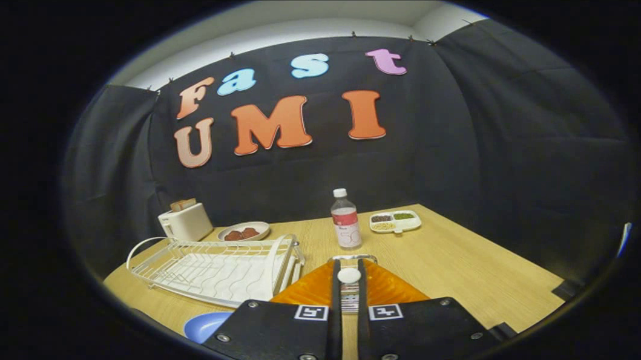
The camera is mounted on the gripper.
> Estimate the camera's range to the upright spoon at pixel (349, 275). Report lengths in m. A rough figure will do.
I'd estimate 0.11 meters.
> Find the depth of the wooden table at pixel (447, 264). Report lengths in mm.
The depth is 311 millimeters.
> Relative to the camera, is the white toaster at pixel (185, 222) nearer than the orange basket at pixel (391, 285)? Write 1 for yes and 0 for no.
0
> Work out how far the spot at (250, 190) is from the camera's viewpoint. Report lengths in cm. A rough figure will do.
That's 77 centimeters.
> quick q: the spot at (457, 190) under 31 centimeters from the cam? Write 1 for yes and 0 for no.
0
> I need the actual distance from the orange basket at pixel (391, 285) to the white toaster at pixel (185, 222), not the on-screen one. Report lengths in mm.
I'd say 699 millimeters.
